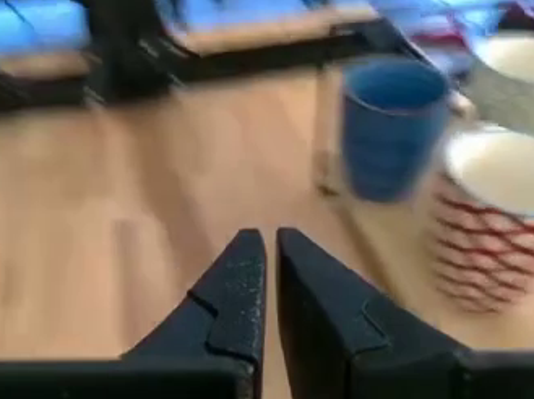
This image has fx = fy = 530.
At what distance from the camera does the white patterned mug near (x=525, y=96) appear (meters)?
0.403 m
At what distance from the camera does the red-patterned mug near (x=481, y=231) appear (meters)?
0.312 m
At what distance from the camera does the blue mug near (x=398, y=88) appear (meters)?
0.441 m
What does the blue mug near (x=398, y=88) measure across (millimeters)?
74 mm
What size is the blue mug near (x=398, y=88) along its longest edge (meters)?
0.118 m
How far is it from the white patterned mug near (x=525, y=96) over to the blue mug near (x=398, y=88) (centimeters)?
9.4 cm
